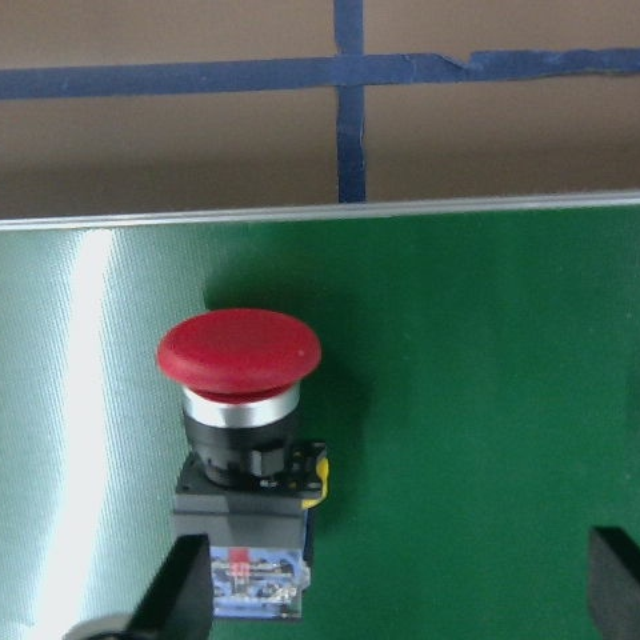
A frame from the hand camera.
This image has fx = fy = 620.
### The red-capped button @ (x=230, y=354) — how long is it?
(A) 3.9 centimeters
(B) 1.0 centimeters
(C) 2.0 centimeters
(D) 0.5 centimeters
A

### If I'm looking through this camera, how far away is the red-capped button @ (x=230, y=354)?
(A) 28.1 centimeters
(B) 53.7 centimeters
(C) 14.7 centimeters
C

